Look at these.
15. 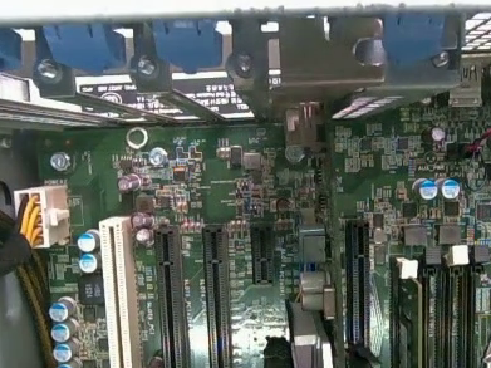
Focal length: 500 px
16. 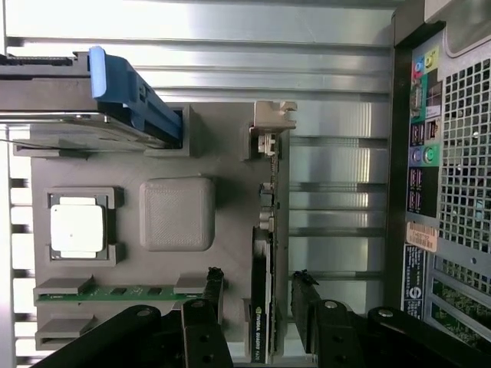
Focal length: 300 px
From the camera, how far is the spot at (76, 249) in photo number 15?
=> approx. 22.1 centimetres
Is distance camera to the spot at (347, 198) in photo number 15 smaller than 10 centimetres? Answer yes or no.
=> no
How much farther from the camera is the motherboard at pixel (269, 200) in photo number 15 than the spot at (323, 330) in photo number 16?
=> 12.8 centimetres
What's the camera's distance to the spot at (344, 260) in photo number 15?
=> approx. 20.9 centimetres
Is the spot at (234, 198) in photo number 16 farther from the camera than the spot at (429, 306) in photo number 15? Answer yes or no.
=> yes
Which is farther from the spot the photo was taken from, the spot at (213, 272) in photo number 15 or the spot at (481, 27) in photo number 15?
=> the spot at (213, 272) in photo number 15
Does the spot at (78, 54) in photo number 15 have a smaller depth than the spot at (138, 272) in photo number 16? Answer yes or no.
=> yes
